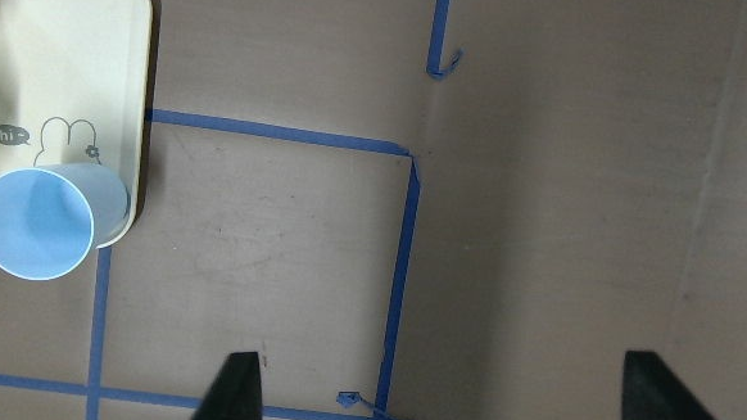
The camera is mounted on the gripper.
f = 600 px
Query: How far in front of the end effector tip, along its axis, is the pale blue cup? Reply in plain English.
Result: The forward offset of the pale blue cup from the gripper's fingertips along the approach axis is 0.299 m.
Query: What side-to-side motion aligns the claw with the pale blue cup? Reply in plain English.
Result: The horizontal offset in the image from the tool tip to the pale blue cup is 0.286 m left.
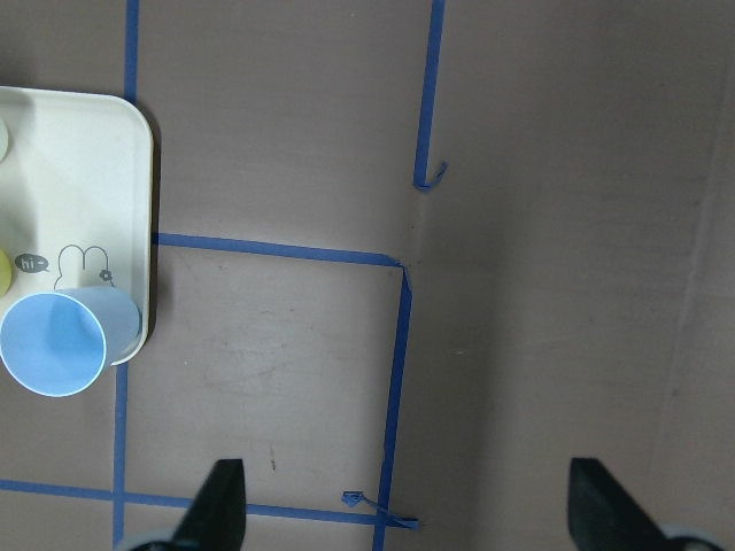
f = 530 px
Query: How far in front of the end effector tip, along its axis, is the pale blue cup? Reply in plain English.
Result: The forward offset of the pale blue cup from the gripper's fingertips along the approach axis is 0.269 m.
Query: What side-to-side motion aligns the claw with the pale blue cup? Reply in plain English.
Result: The horizontal offset in the image from the tool tip to the pale blue cup is 0.266 m left.
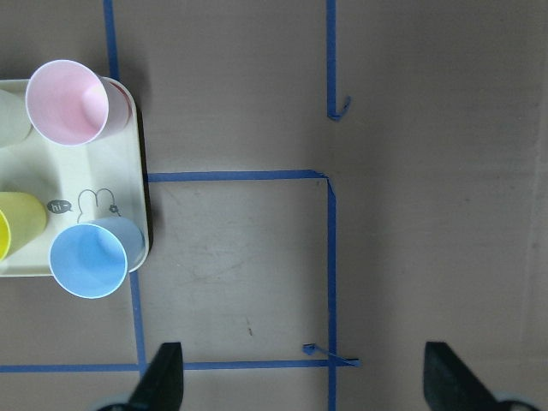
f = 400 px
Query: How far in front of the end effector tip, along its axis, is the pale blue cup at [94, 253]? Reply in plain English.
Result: The forward offset of the pale blue cup at [94, 253] from the gripper's fingertips along the approach axis is 0.293 m.
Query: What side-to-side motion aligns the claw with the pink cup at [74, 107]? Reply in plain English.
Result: The horizontal offset in the image from the tool tip to the pink cup at [74, 107] is 0.236 m left.
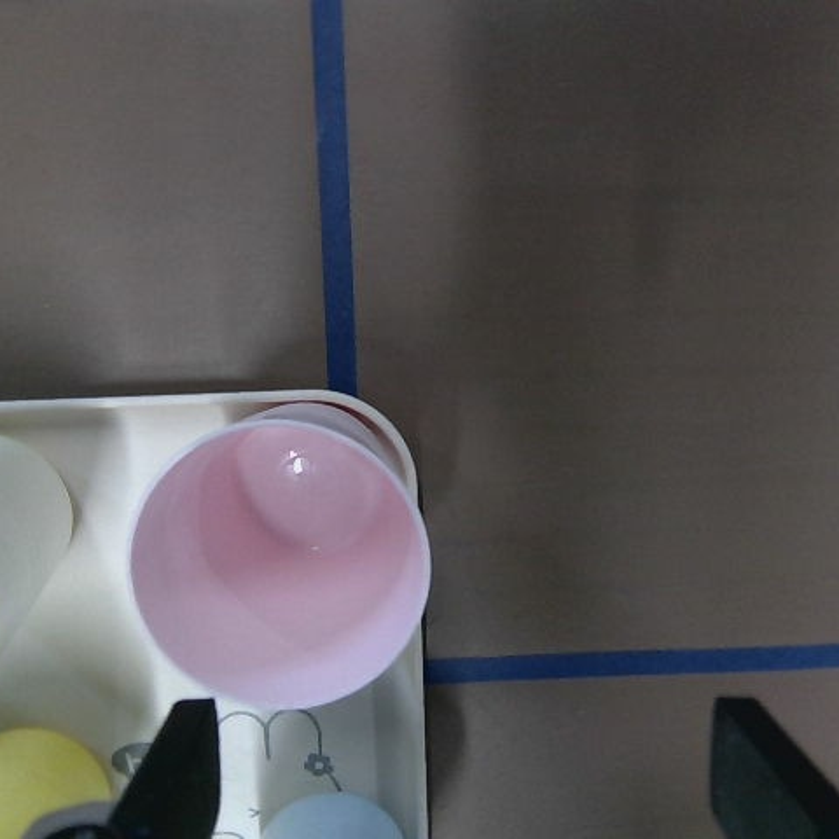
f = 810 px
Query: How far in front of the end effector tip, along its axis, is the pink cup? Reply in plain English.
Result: The forward offset of the pink cup from the gripper's fingertips along the approach axis is 0.123 m.
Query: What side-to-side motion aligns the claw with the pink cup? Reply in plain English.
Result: The horizontal offset in the image from the tool tip to the pink cup is 0.059 m left.
